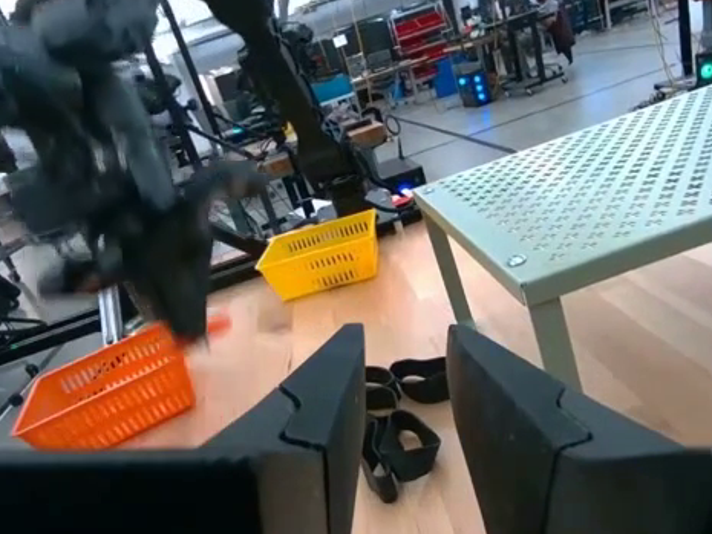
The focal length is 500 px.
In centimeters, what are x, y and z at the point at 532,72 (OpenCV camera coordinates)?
(180.2, -198.9, 500.1)

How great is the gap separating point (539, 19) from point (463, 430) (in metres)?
5.540

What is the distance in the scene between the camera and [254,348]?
0.547m

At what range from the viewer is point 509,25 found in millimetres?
4702

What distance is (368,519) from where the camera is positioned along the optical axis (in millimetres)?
299

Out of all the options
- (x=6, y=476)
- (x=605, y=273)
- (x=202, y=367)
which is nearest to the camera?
(x=6, y=476)

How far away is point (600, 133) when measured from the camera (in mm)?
381

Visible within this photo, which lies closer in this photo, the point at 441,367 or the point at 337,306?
the point at 441,367

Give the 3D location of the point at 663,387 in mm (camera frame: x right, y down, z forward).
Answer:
(199, 78, 316)

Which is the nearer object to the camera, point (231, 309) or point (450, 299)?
point (450, 299)

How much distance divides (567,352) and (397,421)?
155mm

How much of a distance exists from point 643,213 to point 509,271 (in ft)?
0.241

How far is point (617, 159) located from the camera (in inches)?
12.36

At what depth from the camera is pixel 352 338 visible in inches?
3.77

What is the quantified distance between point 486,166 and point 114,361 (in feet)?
1.399

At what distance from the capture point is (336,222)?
69.4cm

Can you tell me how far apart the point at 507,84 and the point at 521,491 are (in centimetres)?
556.8

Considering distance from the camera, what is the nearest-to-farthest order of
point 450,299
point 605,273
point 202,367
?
point 605,273 → point 450,299 → point 202,367

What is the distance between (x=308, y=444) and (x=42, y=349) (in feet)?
2.820

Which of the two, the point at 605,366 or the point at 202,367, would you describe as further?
the point at 202,367

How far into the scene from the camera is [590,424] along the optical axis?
0.207 feet

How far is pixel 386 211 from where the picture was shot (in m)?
0.753

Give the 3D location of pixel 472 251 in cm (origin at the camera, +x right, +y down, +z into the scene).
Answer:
(6.6, -0.9, 28.1)
